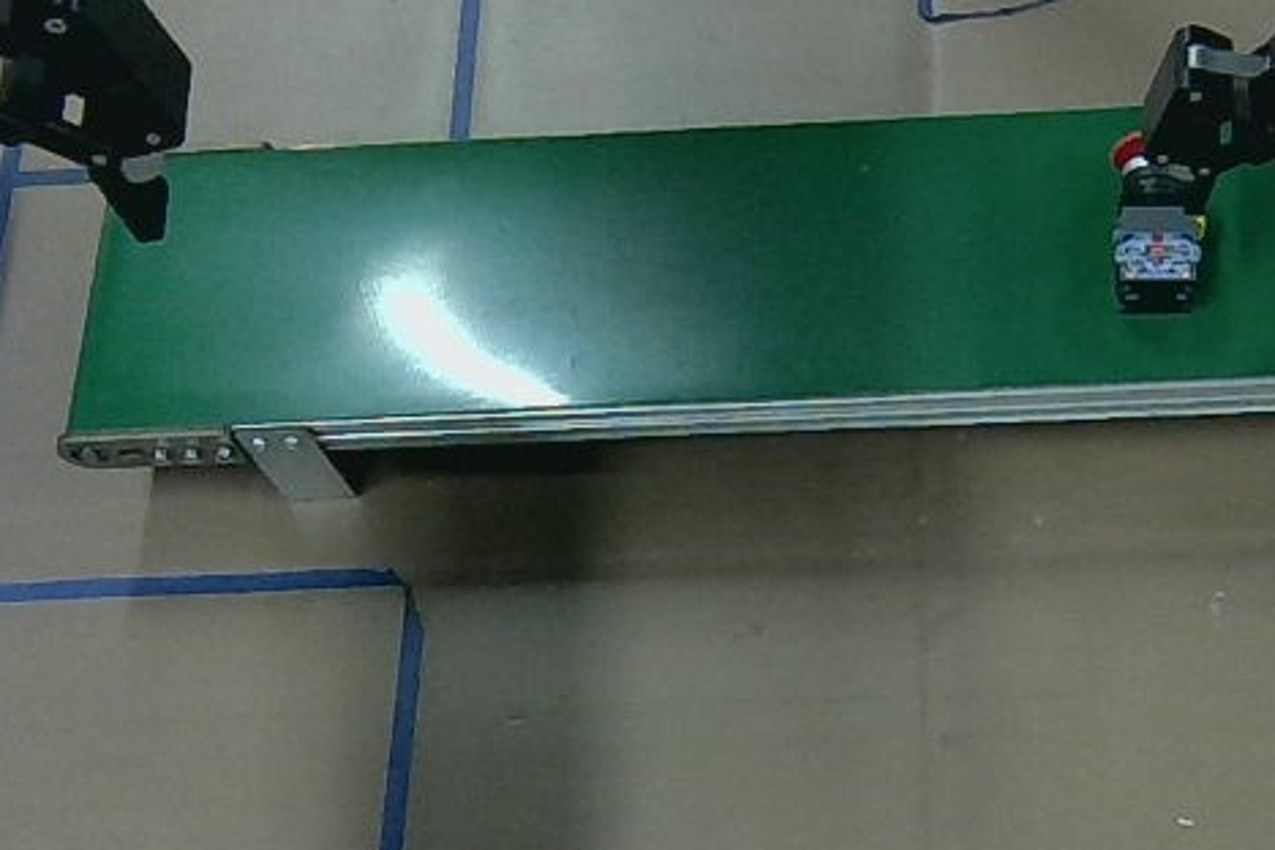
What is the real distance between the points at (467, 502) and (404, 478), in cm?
3.3
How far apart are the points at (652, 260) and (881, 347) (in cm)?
11.6
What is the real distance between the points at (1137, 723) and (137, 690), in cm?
45.8
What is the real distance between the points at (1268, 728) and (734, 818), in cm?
23.9
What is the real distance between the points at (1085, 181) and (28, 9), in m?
0.51
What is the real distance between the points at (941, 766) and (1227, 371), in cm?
21.5
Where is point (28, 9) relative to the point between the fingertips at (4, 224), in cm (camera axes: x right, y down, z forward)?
4.7, -3.8, -8.8
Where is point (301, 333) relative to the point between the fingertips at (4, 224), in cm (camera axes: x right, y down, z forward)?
-0.3, -0.6, 29.8
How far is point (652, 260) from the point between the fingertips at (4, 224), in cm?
34.5
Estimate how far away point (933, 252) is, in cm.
87.4
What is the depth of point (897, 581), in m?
0.88
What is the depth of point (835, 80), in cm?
100.0
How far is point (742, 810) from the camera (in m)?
0.84
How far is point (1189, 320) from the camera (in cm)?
84.7
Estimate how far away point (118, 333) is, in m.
0.88
